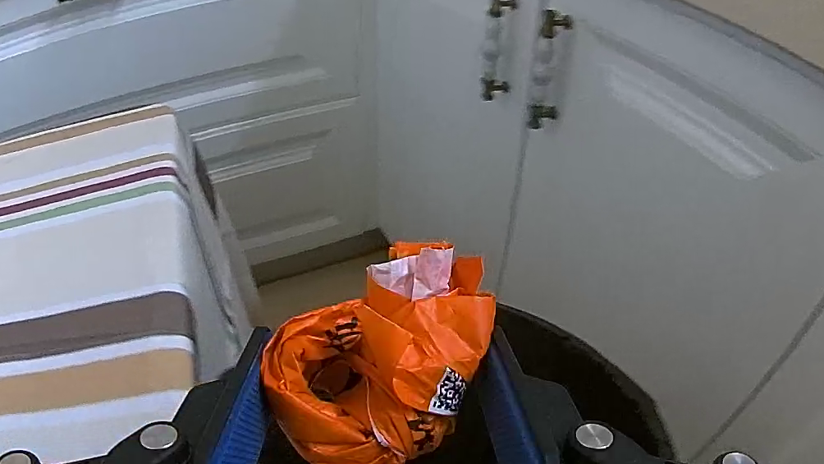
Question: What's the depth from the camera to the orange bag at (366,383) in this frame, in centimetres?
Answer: 10.0

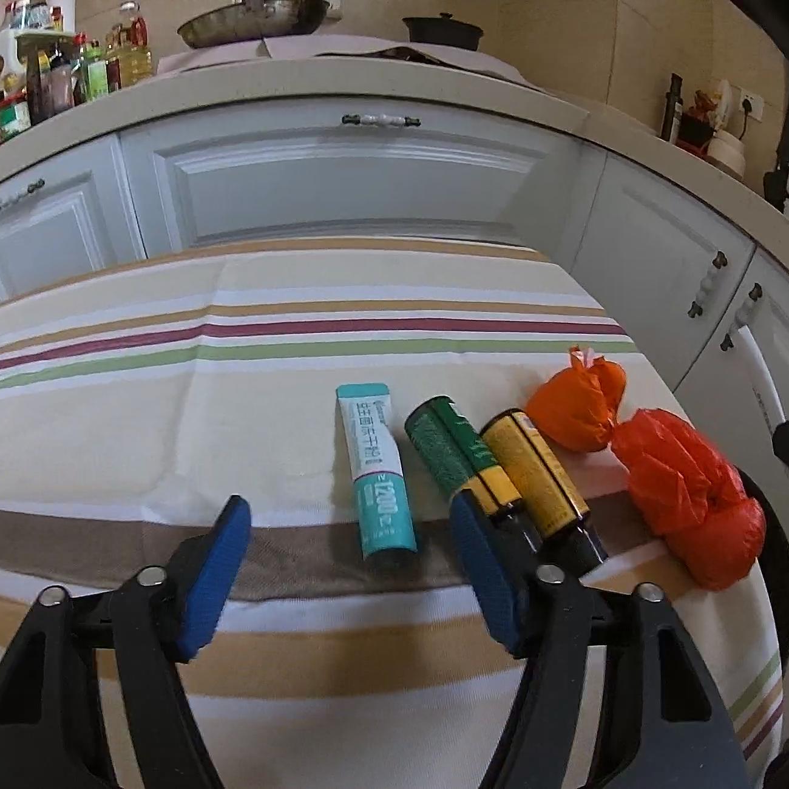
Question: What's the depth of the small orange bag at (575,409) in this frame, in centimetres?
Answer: 13.3

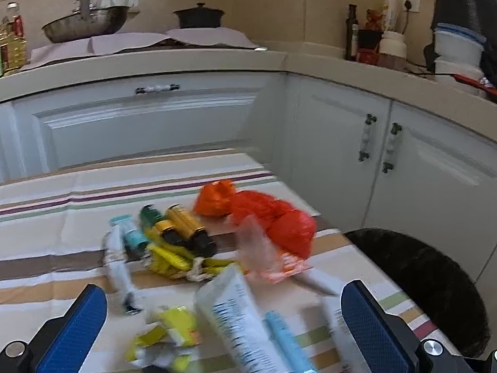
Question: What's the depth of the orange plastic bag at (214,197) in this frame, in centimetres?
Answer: 30.3

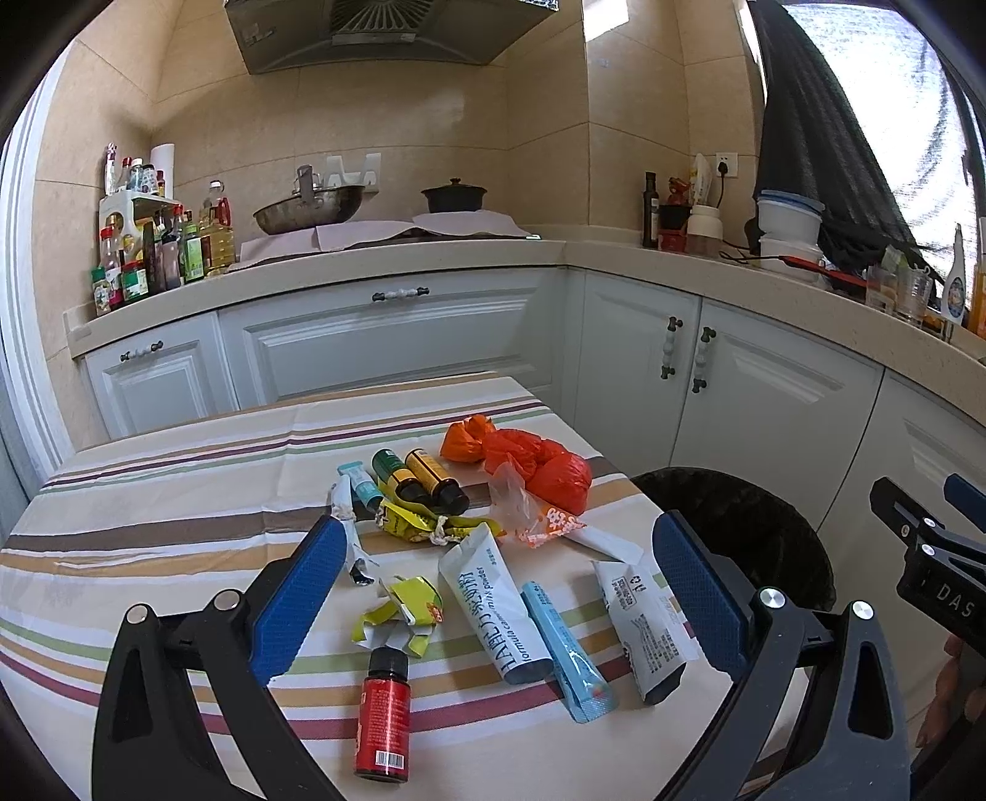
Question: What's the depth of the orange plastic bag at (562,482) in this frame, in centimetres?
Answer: 25.4

